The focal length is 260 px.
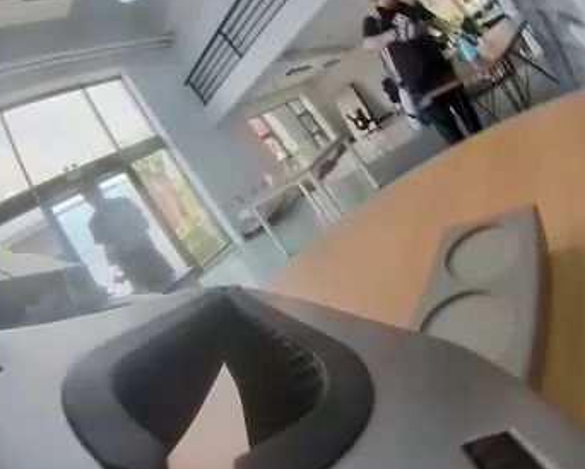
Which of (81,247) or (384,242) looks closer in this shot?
(384,242)

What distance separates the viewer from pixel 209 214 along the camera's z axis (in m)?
5.98

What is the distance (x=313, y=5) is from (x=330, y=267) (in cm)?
490.5

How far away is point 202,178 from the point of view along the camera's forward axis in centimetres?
562.0

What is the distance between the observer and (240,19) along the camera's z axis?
4.17 meters

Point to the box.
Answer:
(488, 284)

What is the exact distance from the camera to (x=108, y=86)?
447.2 centimetres

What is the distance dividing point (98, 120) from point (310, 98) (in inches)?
300.13

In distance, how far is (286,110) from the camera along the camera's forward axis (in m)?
8.50

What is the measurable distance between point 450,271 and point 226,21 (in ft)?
20.63

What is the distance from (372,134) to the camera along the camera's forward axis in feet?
27.81

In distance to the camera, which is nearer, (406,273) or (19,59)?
(406,273)

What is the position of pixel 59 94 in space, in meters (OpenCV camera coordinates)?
(-5.091, -2.765, 3.611)

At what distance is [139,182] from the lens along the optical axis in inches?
191.96

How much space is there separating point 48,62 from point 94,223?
3640mm

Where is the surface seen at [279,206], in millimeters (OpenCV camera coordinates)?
(-299, -667, 6312)

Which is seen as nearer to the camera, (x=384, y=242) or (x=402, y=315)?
(x=402, y=315)

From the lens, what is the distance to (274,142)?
25.498 feet
